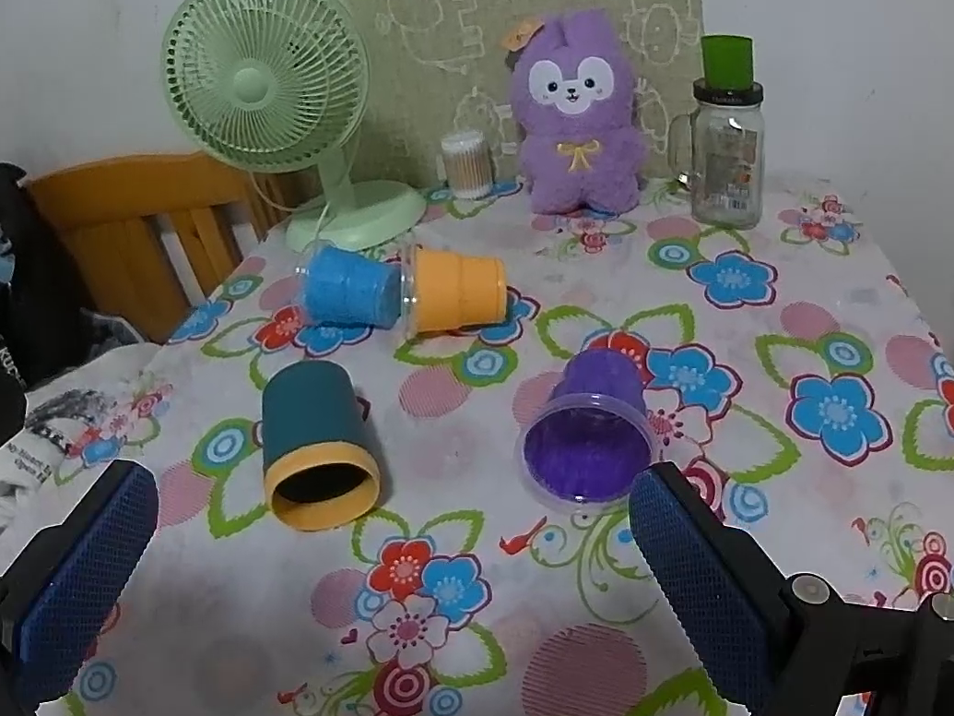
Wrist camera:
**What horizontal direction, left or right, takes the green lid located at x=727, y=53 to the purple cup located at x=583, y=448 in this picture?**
left

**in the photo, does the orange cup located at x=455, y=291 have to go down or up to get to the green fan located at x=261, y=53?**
up

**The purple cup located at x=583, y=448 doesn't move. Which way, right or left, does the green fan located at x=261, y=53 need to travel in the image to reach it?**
right

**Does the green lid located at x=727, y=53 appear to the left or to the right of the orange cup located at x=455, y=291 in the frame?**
right

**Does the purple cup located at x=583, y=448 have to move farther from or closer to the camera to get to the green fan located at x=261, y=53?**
farther

